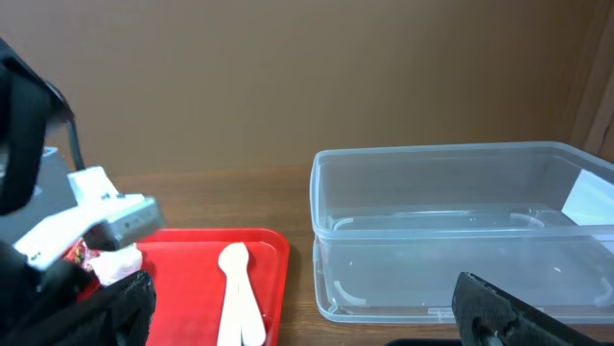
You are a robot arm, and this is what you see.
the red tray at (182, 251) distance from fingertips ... 35.0 centimeters
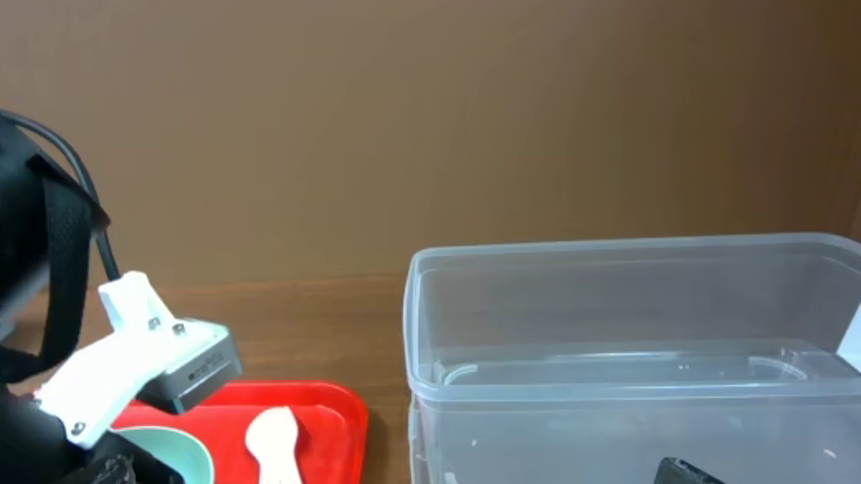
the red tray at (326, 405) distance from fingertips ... 31.7 centimeters
